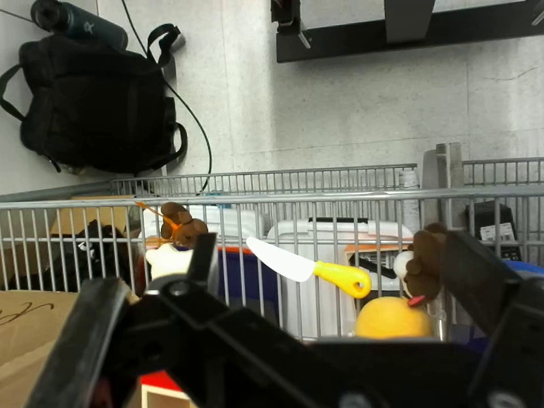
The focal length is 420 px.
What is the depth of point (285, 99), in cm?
113.1
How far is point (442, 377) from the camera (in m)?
0.09
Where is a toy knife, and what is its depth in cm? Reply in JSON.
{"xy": [289, 264], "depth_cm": 42.2}
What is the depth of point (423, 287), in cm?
35.1
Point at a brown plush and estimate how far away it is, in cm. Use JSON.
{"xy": [191, 225], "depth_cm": 42.9}
